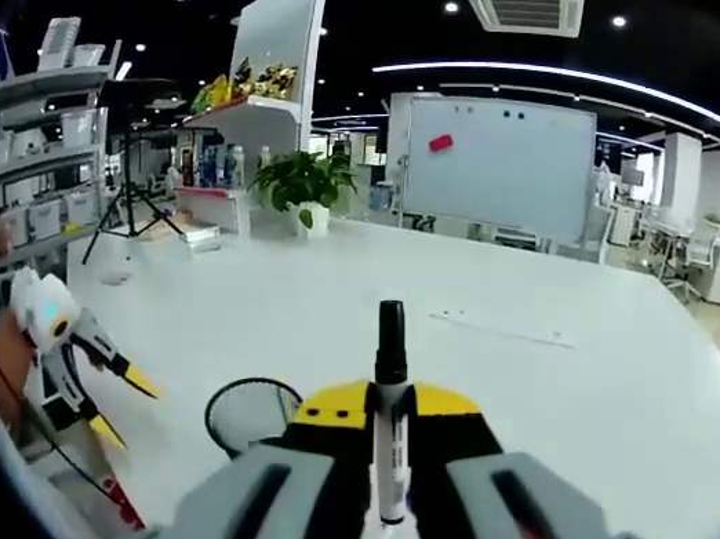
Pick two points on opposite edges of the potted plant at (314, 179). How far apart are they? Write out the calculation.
Physical size ≈ 27.7 cm
Edge pixels: (282, 211), (338, 156)
Apparent size = √((338 − 282)² + (211 − 156)²) = 78 px
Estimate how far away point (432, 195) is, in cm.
138.9
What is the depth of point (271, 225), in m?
1.137
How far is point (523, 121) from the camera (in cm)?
110.9
